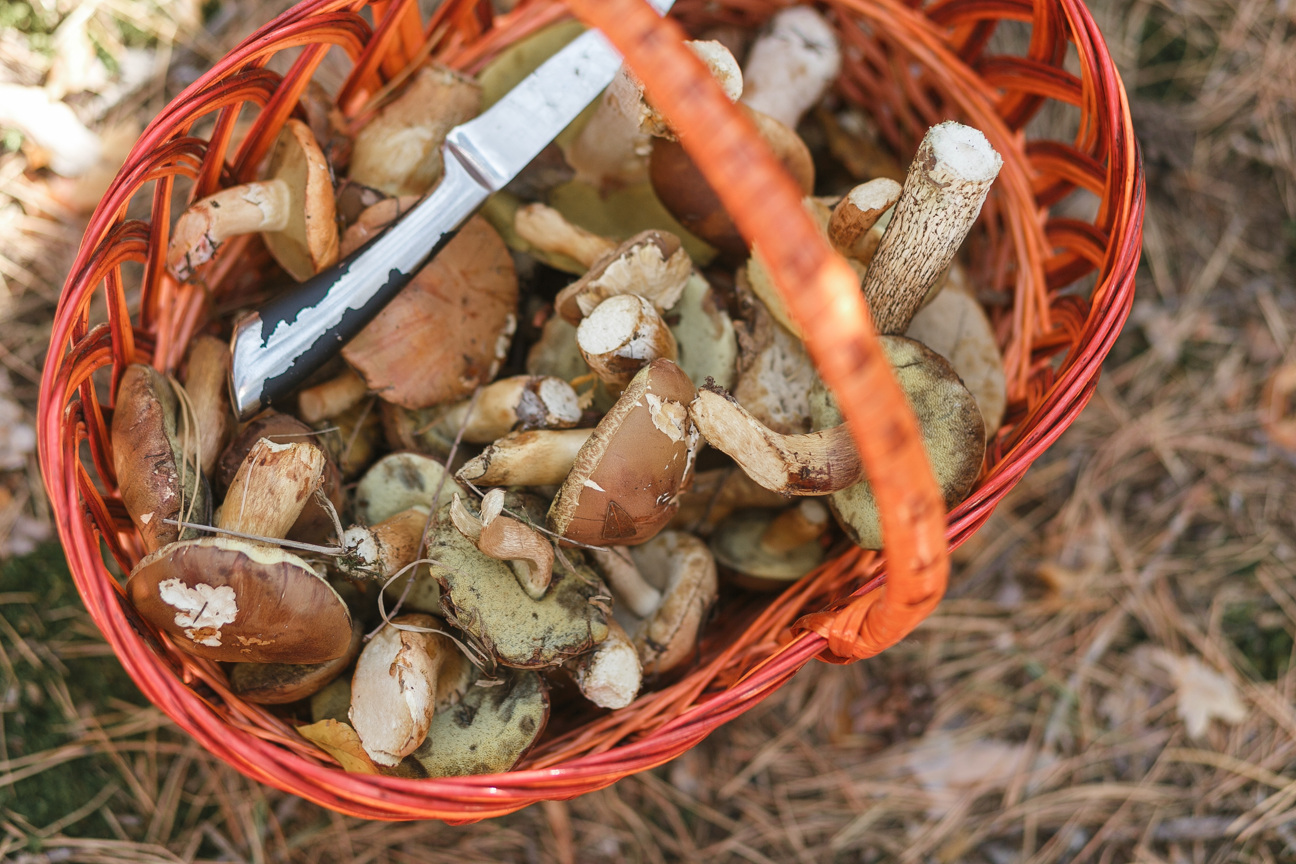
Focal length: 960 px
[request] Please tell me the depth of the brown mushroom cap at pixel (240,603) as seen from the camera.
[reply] The depth is 303 millimetres.
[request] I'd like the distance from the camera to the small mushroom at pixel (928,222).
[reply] 324 millimetres, roughly.
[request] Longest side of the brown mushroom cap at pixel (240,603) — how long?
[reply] Looks like 71 millimetres.
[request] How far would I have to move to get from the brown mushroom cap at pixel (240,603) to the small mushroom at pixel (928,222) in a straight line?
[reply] Looks like 257 millimetres.
